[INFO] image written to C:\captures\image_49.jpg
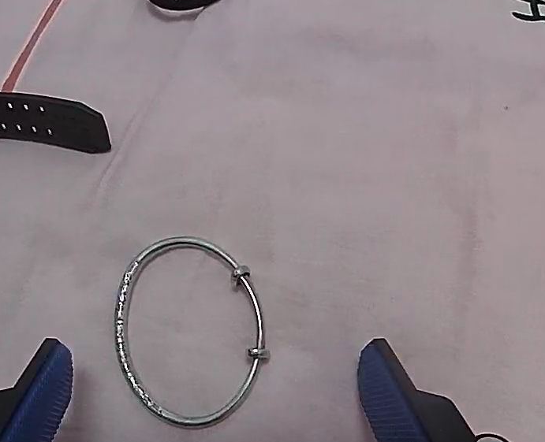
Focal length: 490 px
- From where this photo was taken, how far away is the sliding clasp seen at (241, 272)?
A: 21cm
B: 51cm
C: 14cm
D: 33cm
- C
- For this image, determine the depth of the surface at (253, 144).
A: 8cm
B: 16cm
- B
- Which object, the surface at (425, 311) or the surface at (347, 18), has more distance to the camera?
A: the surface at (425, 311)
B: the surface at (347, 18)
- B
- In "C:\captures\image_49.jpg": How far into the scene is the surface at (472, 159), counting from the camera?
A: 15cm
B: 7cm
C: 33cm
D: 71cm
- A
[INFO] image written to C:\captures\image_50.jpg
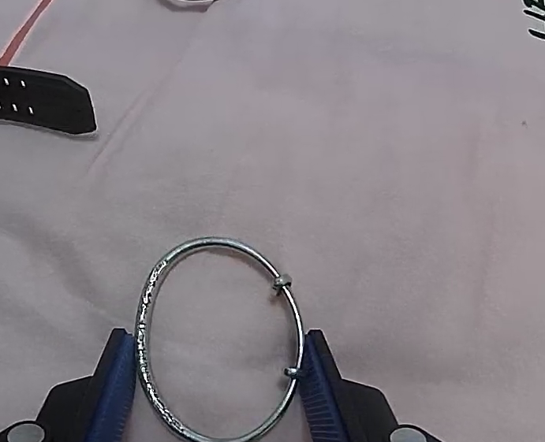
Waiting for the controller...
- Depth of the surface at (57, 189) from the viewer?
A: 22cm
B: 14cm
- B
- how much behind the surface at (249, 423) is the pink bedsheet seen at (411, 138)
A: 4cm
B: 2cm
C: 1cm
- A
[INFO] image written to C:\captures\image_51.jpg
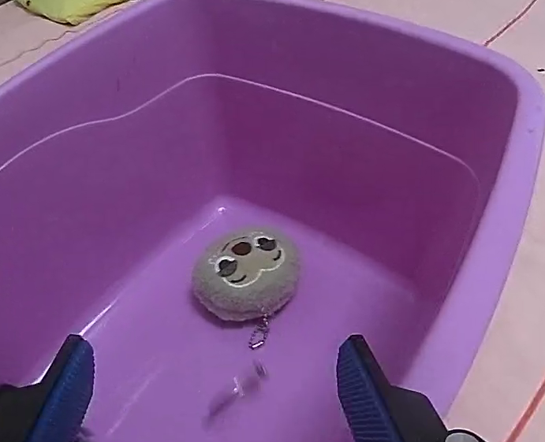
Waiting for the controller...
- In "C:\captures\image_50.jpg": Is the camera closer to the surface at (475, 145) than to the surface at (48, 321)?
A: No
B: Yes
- A
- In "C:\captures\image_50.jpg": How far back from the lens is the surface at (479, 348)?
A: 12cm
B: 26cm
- A
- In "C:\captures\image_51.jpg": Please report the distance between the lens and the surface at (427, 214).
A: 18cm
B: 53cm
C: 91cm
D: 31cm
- D
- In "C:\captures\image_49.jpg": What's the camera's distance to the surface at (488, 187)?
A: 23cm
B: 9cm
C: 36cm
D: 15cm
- D
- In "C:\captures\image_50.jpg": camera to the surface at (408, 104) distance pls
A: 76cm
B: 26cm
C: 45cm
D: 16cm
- D
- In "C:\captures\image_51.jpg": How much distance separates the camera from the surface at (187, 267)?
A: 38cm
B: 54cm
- A
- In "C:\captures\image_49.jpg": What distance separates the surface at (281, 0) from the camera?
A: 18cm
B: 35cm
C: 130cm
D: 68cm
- A
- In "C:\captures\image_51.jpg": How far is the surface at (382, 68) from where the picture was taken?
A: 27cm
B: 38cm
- A
